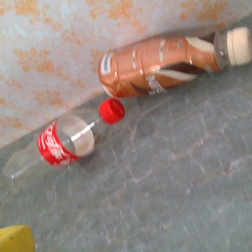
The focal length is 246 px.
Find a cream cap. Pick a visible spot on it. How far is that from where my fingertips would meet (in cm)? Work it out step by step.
Where the fingertips would meet: pixel (155, 236), depth ≈ 9.3 cm
Cream cap: pixel (240, 46), depth ≈ 21.8 cm
Forward = object depth - fingertip depth = 21.8 - 9.3 = 12.5 cm
Right of the fingertips ≈ 7.6 cm
Down from the fingertips ≈ -12.3 cm
Straight-line distance = sqrt(forward^2 + right^2 + down^2) = sqrt(12.5^2 + 7.6^2 + (-12.3)^2) = 19.1 cm
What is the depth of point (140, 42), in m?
0.29
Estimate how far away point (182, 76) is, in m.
0.25
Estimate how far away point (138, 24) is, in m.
0.27
